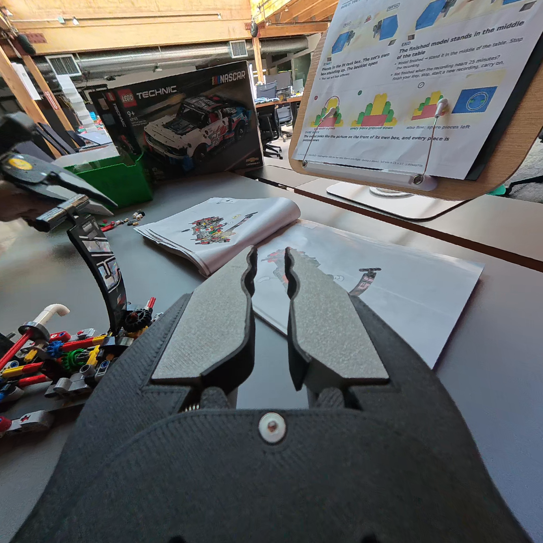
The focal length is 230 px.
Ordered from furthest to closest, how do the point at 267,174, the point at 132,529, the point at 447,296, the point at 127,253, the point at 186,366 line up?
the point at 267,174
the point at 127,253
the point at 447,296
the point at 186,366
the point at 132,529

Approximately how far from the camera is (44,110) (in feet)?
13.640

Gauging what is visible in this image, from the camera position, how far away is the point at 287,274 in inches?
5.09

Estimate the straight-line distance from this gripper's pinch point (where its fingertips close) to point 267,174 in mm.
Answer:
591

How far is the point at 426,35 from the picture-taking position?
0.912 feet

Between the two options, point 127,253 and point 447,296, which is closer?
point 447,296

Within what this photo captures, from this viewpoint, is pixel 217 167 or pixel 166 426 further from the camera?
pixel 217 167

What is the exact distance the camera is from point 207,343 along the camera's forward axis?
0.242ft

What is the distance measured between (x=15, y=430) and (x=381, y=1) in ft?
2.037

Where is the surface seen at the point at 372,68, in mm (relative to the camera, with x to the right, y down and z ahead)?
(145, -291, 326)

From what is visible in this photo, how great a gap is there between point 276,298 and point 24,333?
20.9 cm

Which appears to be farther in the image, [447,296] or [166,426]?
[447,296]

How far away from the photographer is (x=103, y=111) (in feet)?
2.183

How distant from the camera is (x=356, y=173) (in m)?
0.332

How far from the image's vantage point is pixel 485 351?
0.573 feet

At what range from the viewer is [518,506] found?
11.3 centimetres

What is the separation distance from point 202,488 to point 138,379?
34 mm

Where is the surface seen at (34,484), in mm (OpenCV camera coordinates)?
(-156, 140, 150)

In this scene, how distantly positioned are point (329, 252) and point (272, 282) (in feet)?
0.298

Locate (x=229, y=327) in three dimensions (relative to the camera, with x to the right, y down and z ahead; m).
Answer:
(-0.015, 0.019, 0.079)

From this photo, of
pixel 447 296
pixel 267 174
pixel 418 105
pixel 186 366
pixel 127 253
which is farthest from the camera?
pixel 267 174

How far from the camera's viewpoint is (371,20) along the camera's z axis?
0.326 meters

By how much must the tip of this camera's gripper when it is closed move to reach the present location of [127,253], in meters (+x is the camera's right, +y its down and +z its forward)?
(-0.250, -0.017, 0.245)

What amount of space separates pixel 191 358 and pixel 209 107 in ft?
2.620

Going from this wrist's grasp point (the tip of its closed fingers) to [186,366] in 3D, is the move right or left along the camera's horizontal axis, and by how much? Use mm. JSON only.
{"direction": "left", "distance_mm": 24}

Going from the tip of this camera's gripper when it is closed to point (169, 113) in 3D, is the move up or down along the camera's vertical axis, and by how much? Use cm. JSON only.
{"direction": "up", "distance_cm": 45.4}

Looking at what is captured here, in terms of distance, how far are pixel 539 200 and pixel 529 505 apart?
7.784 ft
